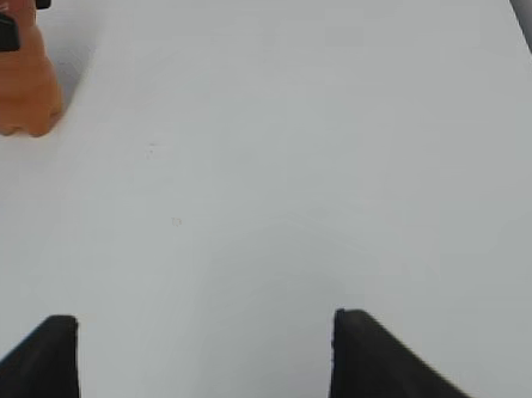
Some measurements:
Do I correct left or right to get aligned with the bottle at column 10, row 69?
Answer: Left
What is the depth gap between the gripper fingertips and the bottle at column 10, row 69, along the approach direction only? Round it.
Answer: 36 centimeters
